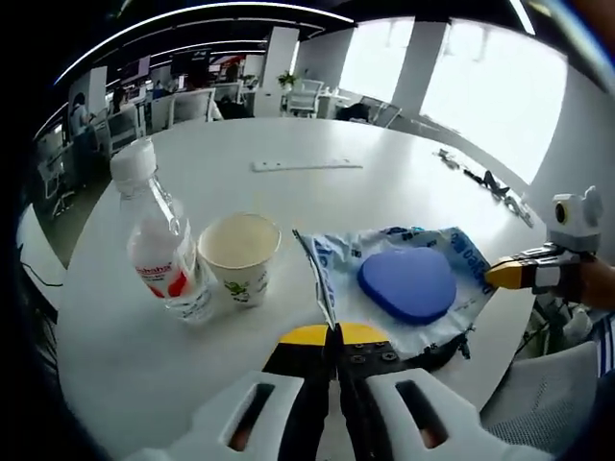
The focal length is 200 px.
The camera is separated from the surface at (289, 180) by 41.0 centimeters.
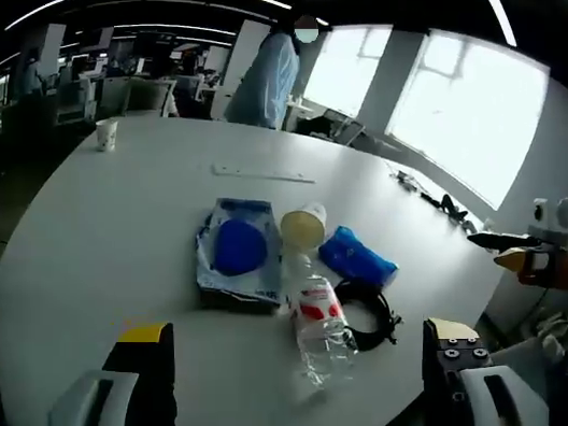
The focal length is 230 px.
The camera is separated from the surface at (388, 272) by 34.7 centimeters.
